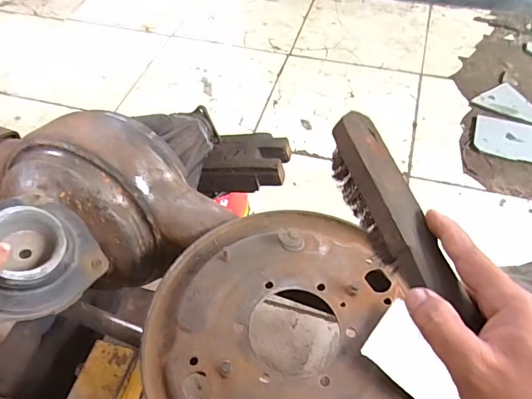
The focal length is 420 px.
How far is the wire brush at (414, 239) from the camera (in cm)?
30.9
